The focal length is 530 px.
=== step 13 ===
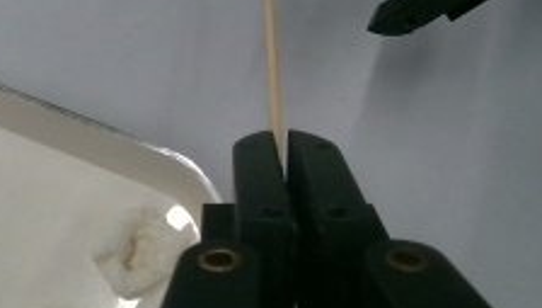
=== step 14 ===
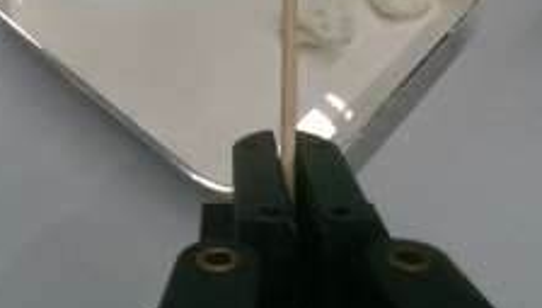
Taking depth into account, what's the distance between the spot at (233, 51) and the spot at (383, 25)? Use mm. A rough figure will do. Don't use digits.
sixty-two millimetres
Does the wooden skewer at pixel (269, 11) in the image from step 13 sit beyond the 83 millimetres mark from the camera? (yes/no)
yes
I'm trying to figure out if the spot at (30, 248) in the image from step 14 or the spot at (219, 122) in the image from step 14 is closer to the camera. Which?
the spot at (30, 248) in the image from step 14
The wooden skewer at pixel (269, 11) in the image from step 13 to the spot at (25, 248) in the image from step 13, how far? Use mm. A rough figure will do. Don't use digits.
one hundred fourteen millimetres
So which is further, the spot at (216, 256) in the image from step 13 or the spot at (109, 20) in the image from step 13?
the spot at (109, 20) in the image from step 13
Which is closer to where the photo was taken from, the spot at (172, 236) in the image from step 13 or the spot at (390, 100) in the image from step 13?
the spot at (172, 236) in the image from step 13
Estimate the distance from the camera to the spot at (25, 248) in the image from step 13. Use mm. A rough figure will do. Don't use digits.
one hundred fifty-three millimetres
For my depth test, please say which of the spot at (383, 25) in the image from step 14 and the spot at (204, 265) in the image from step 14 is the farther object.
the spot at (383, 25) in the image from step 14
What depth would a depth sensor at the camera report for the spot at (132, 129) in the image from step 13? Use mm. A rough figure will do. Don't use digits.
one hundred seventy-two millimetres
